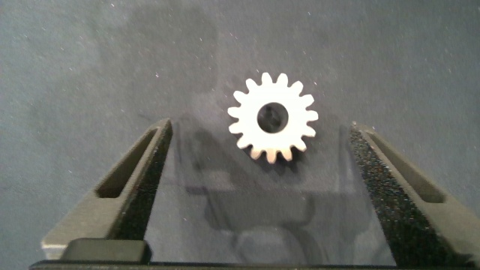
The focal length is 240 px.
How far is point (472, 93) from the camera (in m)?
0.141
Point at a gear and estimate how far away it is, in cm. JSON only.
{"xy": [271, 93], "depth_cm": 11.7}
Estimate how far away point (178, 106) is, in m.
0.137
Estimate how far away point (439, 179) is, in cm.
14.2
